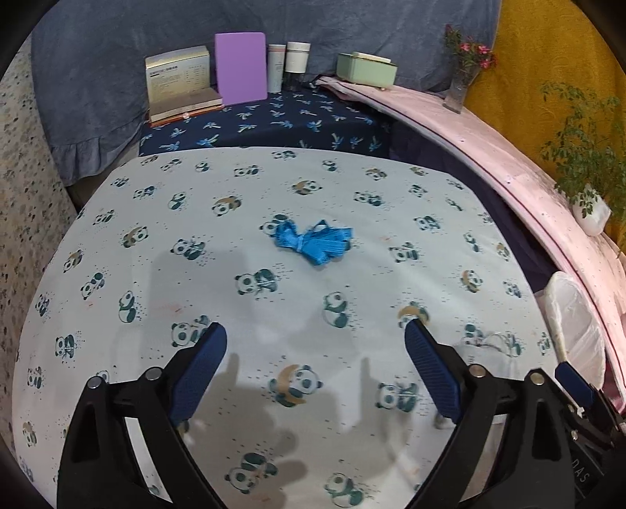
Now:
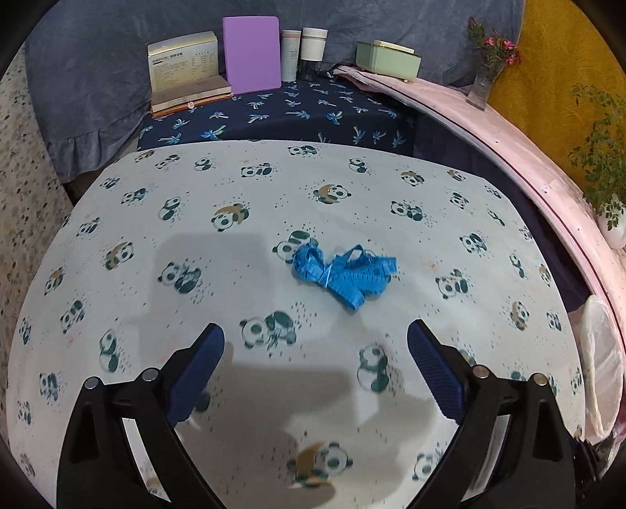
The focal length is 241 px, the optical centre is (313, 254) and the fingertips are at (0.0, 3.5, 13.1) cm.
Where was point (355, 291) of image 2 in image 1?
[320, 251]
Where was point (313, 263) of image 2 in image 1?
[289, 234]
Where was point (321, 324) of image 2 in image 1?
[295, 277]
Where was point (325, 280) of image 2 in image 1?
[298, 246]
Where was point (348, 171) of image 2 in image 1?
[321, 170]
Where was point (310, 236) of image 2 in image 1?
[288, 218]
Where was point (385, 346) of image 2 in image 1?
[345, 294]
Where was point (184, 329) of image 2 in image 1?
[192, 284]
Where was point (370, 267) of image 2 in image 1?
[331, 235]
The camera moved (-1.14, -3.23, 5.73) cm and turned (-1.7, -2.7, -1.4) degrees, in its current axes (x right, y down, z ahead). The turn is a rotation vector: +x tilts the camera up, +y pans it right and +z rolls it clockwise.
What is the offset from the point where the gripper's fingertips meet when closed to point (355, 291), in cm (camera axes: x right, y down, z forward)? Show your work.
Match in image 1: (320, 251)
Lens distortion: small
Corrected for the turn = (320, 251) rotated by (1.7, 2.7, 1.4) degrees = (332, 244)
Shift in y = 244 - 291 = -47 px
Pixels from centre = 244 - 254 = -10 px
Depth = (focal length * move down - pixels from centre * move ahead) / shift = (241 * (-3.23) - (-10) * 5.73) / (-47) = (-778.43 - (-57.3)) / (-47) = -721.13 / (-47) = 15.3 cm
Right of the camera = (x - centre x) * depth / focal length = (355 - 313) * 15.3 / 241 = 2.7 cm
Down from the camera = (y - centre y) * depth / focal length = (291 - 254) * 15.3 / 241 = 2.3 cm
Offset = (right, down, depth) - fingertips = (2.7, 2.3, 15.3) - (0.0, 3.5, 13.1) = (2.7, -1.2, 2.2) cm
Is that point where the fingertips would close? no
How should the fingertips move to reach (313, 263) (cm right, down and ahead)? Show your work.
Match in image 1: (289, 234)
Lens distortion: small
Corrected for the turn = (289, 234) rotated by (1.7, 2.7, 1.4) degrees = (301, 226)
Shift in y = 226 - 263 = -37 px
Pixels from centre = 226 - 254 = -28 px
Depth = (focal length * move down - pixels from centre * move ahead) / shift = (241 * (-3.23) - (-28) * 5.73) / (-37) = (-778.43 - (-160.44)) / (-37) = -617.99 / (-37) = 16.7 cm
Right of the camera = (x - centre x) * depth / focal length = (313 - 313) * 16.7 / 241 = 0.0 cm
Down from the camera = (y - centre y) * depth / focal length = (263 - 254) * 16.7 / 241 = 0.6 cm
Offset = (right, down, depth) - fingertips = (0.0, 0.6, 16.7) - (0.0, 3.5, 13.1) = (0.0, -2.9, 3.6) cm
Is that point where the fingertips would close? no
